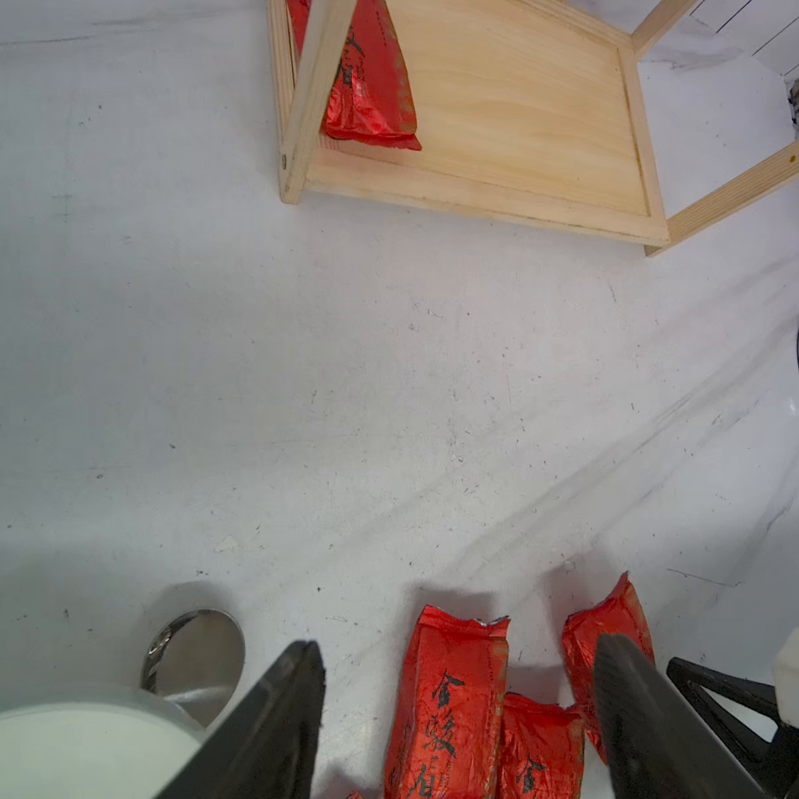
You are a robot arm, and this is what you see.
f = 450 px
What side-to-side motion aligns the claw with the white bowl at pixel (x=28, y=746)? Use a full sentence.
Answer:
The side offset from the fingertips to the white bowl at pixel (x=28, y=746) works out to 4.7 in left.
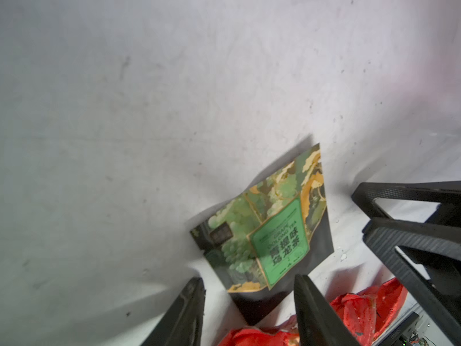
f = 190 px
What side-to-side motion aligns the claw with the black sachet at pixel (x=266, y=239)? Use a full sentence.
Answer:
The side offset from the fingertips to the black sachet at pixel (x=266, y=239) works out to 0.5 in right.
